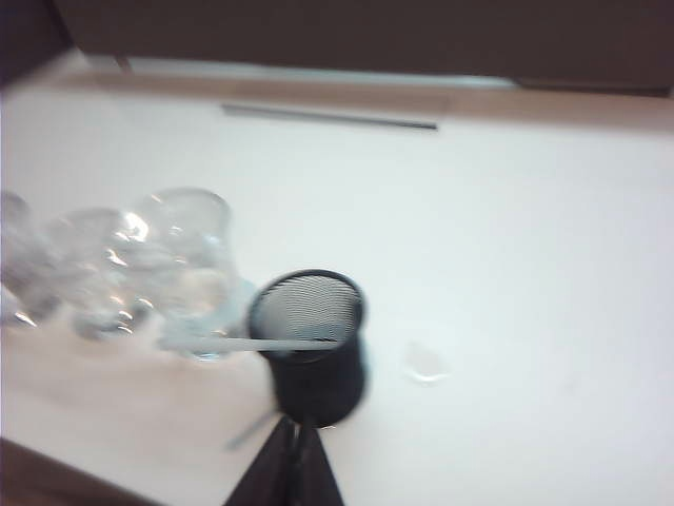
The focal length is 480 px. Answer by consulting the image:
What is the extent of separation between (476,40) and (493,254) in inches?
15.32

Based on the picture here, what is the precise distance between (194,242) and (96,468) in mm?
207

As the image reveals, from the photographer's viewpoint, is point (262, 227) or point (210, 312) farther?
point (262, 227)

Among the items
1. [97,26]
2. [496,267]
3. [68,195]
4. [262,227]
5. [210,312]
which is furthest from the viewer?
[97,26]

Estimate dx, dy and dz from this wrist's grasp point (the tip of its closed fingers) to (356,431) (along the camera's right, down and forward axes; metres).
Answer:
(0.020, 0.110, 0.298)

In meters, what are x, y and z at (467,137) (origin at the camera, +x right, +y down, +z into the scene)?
(0.179, -0.164, 0.692)

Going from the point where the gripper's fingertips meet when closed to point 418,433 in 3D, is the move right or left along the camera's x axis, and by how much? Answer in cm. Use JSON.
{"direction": "right", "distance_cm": 7.0}

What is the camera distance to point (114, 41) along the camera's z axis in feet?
3.168

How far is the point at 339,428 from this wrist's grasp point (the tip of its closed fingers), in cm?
32.0

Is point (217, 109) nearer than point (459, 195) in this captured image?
No

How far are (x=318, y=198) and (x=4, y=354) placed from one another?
381 mm

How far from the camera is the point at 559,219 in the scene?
0.549 m

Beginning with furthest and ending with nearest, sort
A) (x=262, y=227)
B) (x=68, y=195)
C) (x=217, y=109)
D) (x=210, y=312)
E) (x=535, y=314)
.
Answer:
(x=217, y=109) → (x=68, y=195) → (x=262, y=227) → (x=535, y=314) → (x=210, y=312)

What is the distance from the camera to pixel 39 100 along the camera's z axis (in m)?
0.943

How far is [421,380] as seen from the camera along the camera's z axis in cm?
42.1

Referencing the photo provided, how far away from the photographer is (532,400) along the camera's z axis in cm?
39.9

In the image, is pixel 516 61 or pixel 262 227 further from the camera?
pixel 516 61

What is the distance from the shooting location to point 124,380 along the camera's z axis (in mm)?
450

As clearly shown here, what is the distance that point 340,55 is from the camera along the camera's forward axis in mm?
824

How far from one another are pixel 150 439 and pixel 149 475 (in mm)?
31

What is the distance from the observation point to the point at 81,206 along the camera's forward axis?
0.663 meters

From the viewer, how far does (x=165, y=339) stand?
0.477 m

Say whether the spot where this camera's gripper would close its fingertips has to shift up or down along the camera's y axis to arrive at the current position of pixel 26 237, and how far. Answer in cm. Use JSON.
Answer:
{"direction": "up", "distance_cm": 5.0}

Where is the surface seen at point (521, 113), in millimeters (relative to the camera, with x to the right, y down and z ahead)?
(268, -207, 722)

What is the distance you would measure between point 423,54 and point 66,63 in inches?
31.84

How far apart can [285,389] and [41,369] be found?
0.262 metres

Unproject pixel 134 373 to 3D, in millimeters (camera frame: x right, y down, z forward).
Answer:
(-197, 115, 454)
